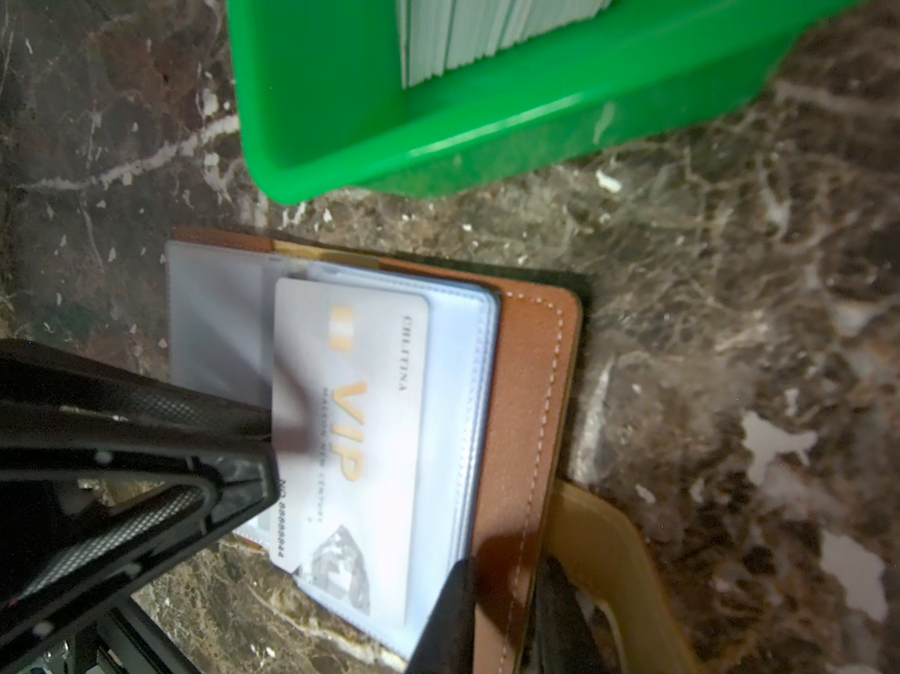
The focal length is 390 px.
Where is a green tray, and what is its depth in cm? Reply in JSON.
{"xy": [344, 120], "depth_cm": 8.2}
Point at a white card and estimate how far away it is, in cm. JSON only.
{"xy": [349, 419], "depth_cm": 10.6}
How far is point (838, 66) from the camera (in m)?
0.065
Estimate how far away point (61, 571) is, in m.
0.081
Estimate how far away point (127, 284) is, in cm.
17.8
